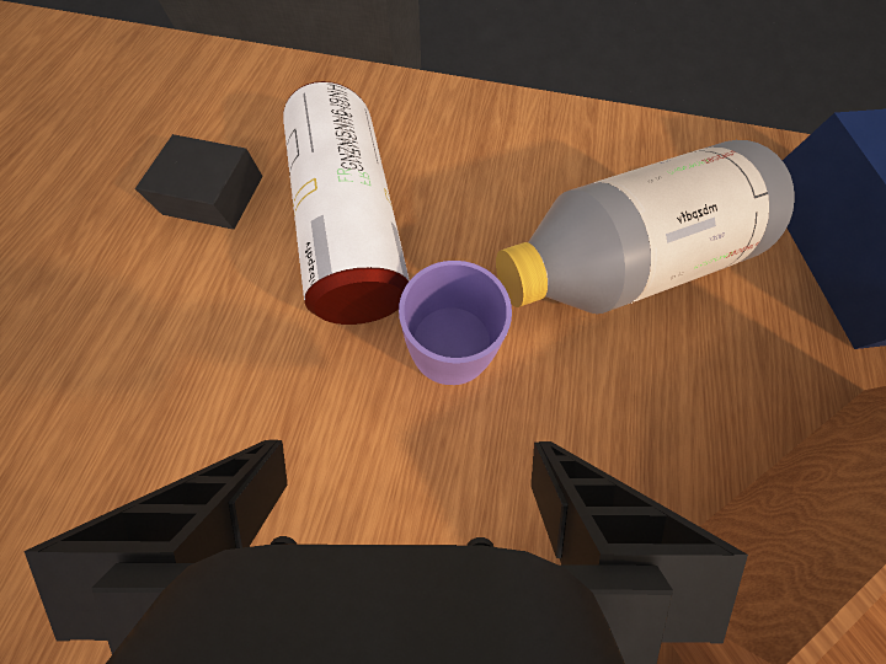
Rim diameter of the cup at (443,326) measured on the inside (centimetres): 4.5
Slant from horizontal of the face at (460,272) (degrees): 89
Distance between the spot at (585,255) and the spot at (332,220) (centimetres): 11.7
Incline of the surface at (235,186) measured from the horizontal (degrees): 90
